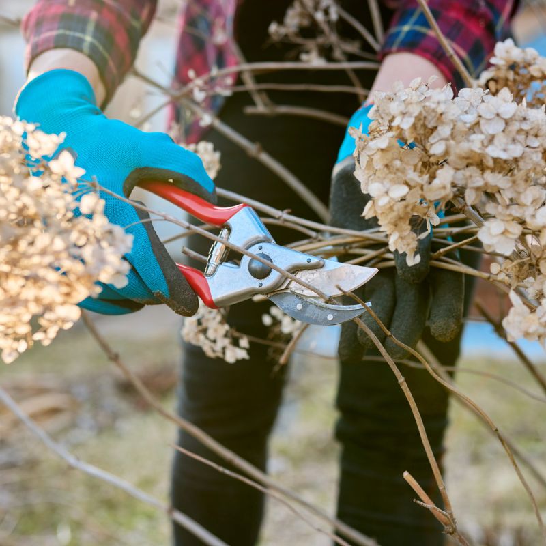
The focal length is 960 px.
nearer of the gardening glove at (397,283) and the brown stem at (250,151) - the gardening glove
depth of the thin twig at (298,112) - 852 mm
